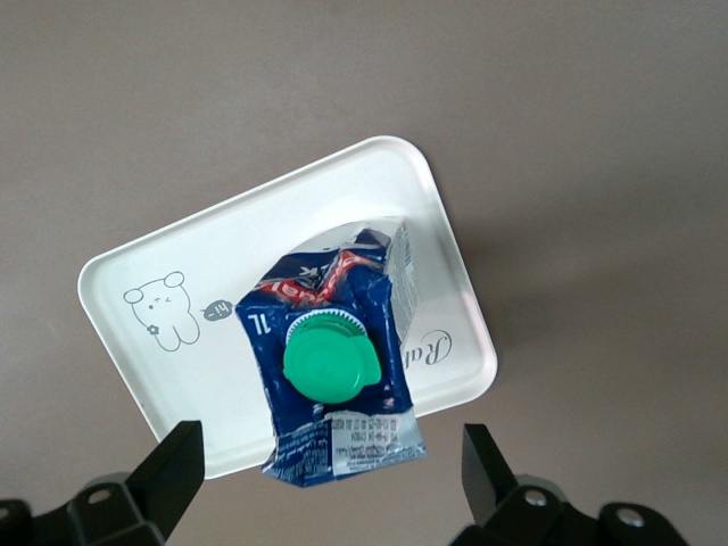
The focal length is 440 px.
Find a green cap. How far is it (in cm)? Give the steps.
Pixel: (331, 361)
Edges: (305, 316), (349, 400)
Size in the image = sqrt((349 - 305)**2 + (400 - 316)**2) = 95 px
True size ~ 3.4 cm
Depth = focal length * true size / size in the image = 440 * 3.4 / 95 = 15.7 cm
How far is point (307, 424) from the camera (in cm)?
16.5
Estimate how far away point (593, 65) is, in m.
0.301
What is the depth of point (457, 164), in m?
0.326
